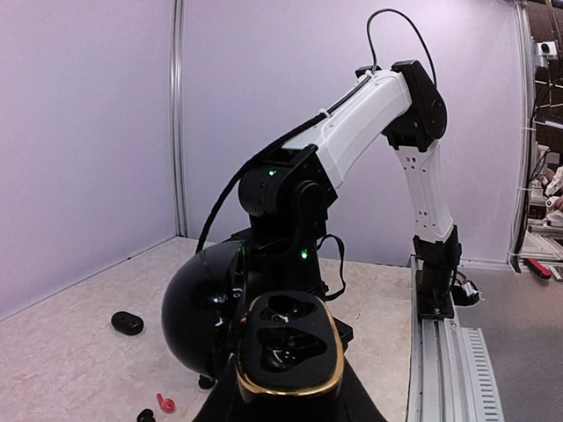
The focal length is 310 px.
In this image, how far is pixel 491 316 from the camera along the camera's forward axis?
1.535 ft

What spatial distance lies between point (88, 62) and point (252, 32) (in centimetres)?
46.5

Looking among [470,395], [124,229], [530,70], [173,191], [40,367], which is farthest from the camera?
[173,191]

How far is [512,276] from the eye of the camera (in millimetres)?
608

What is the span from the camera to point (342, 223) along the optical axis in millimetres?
838

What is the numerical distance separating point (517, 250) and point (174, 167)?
41.49 inches

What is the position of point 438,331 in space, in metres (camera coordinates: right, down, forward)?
(0.263, 0.203, 0.454)

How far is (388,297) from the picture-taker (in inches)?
22.90

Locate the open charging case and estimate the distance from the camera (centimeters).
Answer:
[286,347], 6.9 centimeters

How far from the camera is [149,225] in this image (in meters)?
0.889

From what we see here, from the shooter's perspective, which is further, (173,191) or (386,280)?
(173,191)

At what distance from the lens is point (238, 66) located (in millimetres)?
836

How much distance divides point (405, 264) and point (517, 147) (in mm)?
441

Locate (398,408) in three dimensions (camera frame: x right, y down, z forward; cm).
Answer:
(14.2, 24.0, 30.9)

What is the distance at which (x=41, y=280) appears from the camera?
1.792 ft

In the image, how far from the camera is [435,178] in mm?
447

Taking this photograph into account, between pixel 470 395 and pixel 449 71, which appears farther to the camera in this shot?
pixel 449 71

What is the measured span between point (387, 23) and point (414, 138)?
0.471 meters
